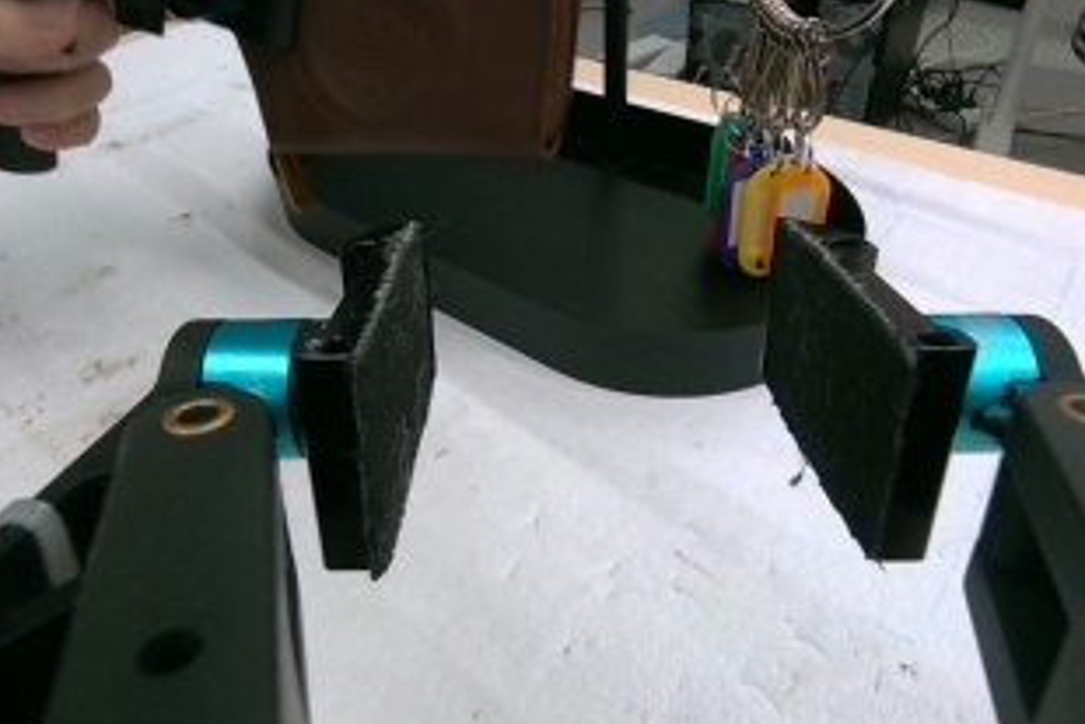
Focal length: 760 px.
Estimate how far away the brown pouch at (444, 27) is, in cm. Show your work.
Physical size ≈ 8.8 cm
Endpoints: (299, 27), (575, 27)
Size in the image = 575 - 299 = 276 px
Distance from the camera = focal length · physical size / size in the image = 760 · 8.8 / 276 = 24.2 cm
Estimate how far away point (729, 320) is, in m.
0.298
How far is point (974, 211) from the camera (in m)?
0.351
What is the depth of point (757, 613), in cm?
20.4
